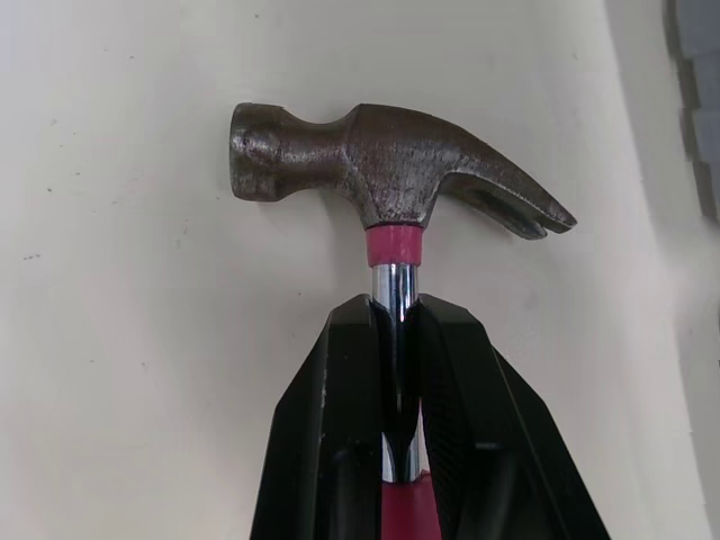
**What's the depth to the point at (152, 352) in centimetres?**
10 cm

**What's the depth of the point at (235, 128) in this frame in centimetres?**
9 cm

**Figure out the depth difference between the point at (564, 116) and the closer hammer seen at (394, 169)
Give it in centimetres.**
2 cm

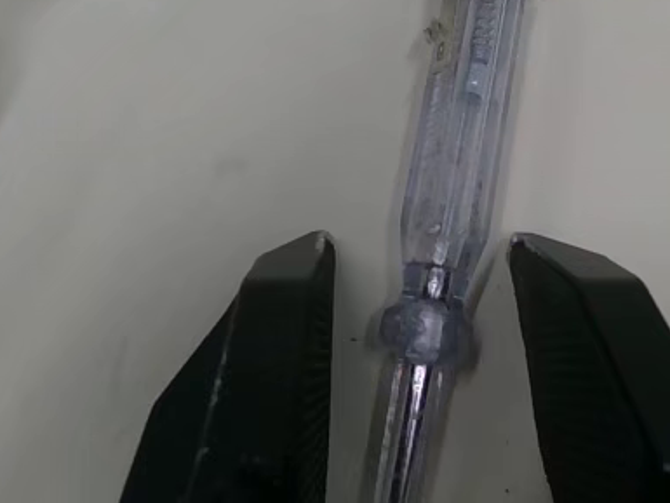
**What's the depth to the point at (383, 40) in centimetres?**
11 cm

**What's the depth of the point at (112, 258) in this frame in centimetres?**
10 cm

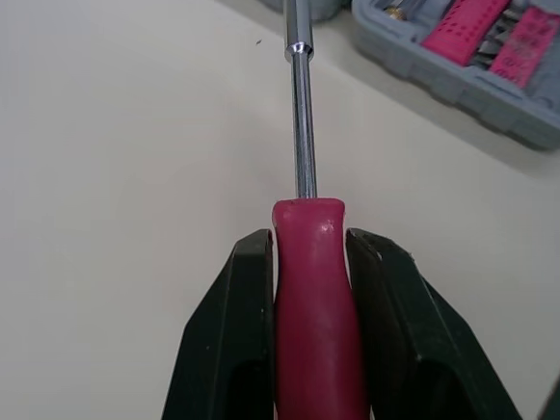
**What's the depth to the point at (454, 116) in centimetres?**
17 cm

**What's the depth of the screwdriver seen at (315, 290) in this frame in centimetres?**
8 cm

